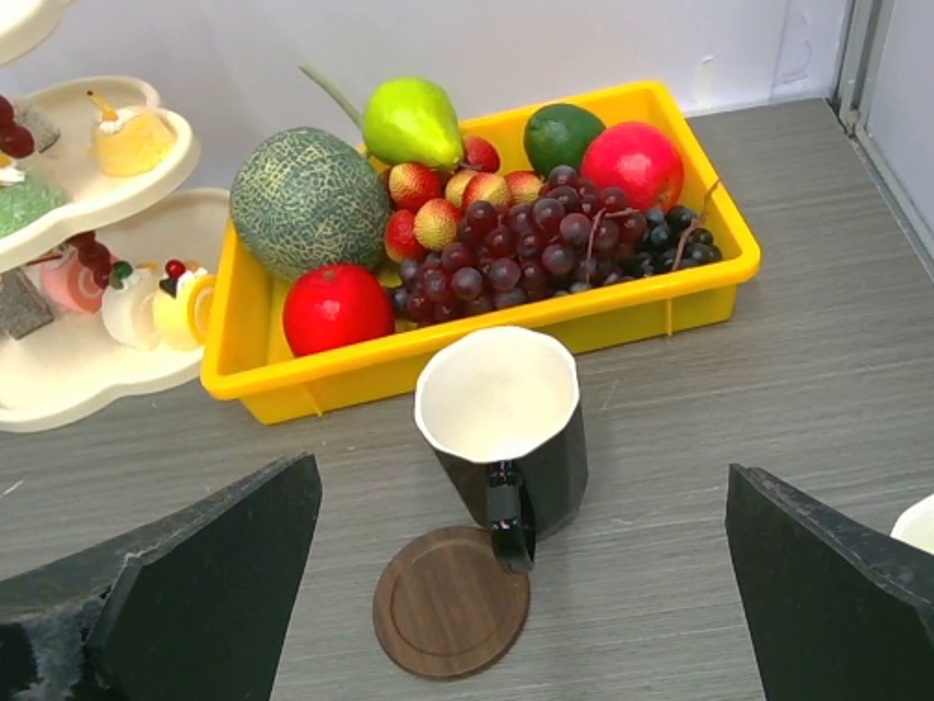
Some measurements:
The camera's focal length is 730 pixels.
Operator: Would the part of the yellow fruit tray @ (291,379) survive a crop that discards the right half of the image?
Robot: yes
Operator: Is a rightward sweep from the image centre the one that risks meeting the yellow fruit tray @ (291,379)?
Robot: no
